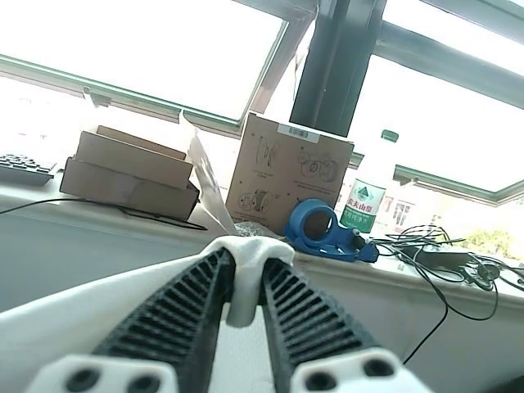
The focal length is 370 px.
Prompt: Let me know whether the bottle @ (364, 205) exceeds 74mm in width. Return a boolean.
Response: False

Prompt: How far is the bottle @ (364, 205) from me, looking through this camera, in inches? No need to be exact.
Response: 25in

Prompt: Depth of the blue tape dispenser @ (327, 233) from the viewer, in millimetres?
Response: 610mm

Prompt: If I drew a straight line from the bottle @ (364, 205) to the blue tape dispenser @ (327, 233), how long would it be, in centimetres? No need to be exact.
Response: 9cm

